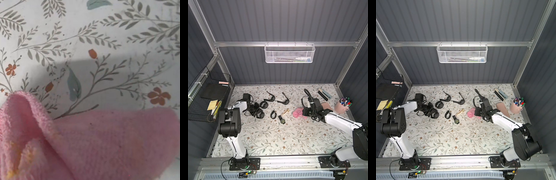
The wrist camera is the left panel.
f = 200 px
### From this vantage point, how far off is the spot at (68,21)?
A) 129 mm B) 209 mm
B) 209 mm

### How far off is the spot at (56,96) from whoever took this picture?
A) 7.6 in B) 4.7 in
A) 7.6 in

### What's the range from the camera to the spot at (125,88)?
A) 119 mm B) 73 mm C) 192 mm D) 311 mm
C) 192 mm

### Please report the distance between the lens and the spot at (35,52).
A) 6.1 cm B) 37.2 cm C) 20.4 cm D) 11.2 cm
C) 20.4 cm

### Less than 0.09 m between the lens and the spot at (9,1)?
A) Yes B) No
B) No

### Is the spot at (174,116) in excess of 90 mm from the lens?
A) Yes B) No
A) Yes

